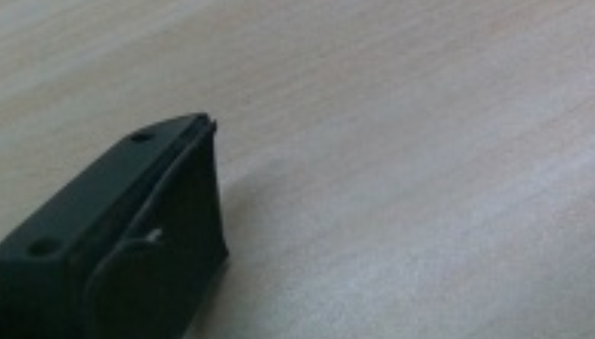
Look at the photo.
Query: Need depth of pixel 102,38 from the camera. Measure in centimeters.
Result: Somewhere near 13 cm.
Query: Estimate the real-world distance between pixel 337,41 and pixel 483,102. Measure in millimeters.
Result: 29 mm or so.
